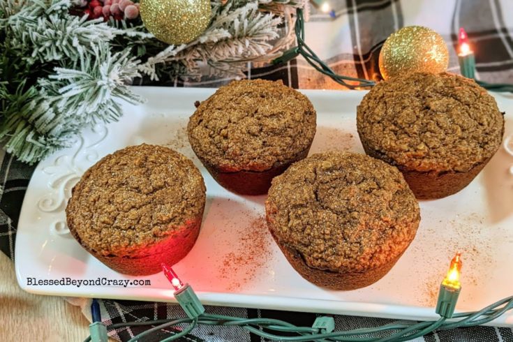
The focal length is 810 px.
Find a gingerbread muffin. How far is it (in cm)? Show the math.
Pixel: (342, 218)
Edges: (265, 206), (416, 229)
Size in the image = √((416 - 265)² + (229 - 206)²) = 153 px
Actual size ≈ 7.4 cm
Distance from the camera = focal length · actual size / size in the image = 810 · 7.4 / 153 = 39.2 cm
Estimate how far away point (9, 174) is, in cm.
46.1
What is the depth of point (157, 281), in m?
0.415
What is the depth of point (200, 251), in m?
0.425
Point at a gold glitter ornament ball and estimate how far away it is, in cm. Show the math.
Pixel: (413, 52)
Edges: (379, 58), (447, 47)
Size in the image = √((447 - 379)² + (58 - 47)²) = 69 px
Actual size ≈ 4.0 cm
Distance from the camera = focal length · actual size / size in the image = 810 · 4.0 / 69 = 47.0 cm
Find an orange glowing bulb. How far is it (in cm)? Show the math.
Pixel: (454, 273)
Edges: (451, 287), (458, 252)
Size in the image = √((458 - 451)² + (287 - 252)²) = 36 px
Actual size ≈ 1.6 cm
Distance from the camera = focal length · actual size / size in the image = 810 · 1.6 / 36 = 36.0 cm
